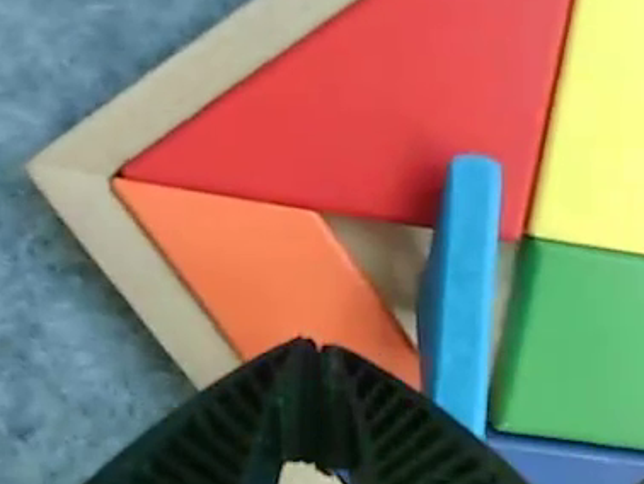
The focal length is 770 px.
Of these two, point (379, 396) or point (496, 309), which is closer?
point (379, 396)

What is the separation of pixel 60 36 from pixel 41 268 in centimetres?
4.0

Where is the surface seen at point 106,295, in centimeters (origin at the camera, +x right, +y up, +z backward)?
(-3.8, -0.9, -14.0)

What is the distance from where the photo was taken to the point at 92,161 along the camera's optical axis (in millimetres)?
129

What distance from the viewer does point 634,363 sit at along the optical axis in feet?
0.44

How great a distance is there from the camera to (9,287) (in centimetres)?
14.0

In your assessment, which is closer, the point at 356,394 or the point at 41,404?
the point at 356,394

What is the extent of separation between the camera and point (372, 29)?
124 millimetres

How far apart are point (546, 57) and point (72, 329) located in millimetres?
95

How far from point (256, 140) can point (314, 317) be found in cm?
3.2

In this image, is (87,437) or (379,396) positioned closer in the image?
(379,396)

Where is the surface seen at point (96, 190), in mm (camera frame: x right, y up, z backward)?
(-37, 9, -130)

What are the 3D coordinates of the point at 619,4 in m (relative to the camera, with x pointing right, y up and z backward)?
(0.049, 0.039, -0.124)

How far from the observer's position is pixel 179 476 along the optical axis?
94 mm

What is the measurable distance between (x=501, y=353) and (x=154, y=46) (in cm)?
8.1

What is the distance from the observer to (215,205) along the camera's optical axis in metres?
0.13

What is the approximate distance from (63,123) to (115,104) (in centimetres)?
1.2

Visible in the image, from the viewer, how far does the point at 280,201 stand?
12.9 cm

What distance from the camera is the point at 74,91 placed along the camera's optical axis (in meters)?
0.13

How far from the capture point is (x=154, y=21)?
0.434ft
